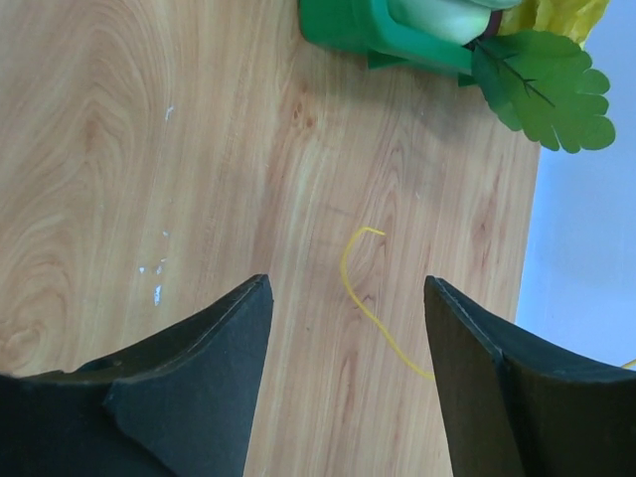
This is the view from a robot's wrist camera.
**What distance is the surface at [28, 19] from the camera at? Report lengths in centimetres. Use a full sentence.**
From where the picture was taken, the surface at [28, 19] is about 15.0 centimetres away.

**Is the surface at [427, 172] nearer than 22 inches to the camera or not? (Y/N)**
Y

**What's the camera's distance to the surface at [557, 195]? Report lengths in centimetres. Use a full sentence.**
From the lens, the surface at [557, 195] is about 56.4 centimetres away.

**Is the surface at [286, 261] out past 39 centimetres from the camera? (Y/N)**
N

